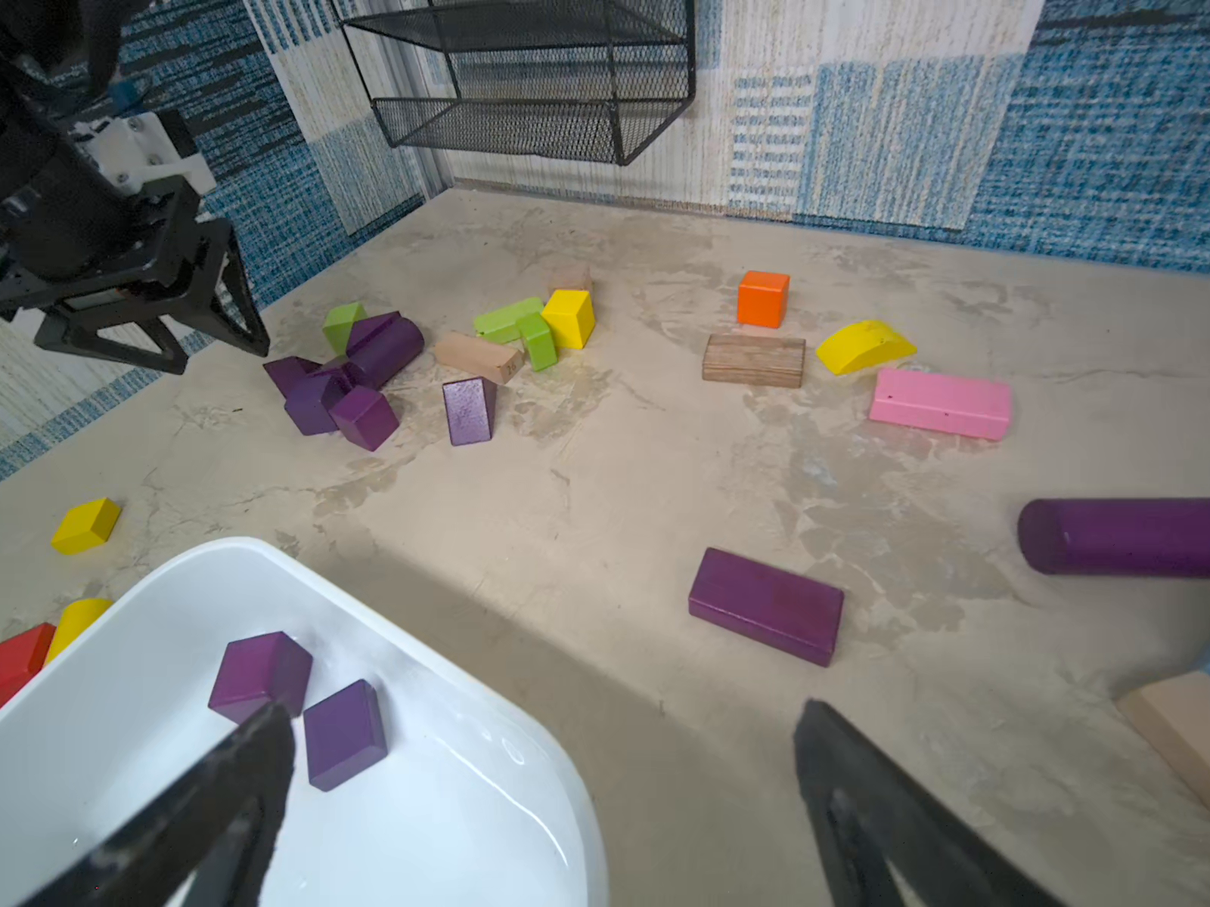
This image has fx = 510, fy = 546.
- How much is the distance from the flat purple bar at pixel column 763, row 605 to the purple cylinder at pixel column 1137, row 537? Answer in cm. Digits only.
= 14.1
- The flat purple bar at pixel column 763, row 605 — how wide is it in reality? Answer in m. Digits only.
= 0.031
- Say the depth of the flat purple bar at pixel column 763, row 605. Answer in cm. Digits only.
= 22.3
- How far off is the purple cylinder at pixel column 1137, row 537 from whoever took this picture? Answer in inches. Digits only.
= 7.8
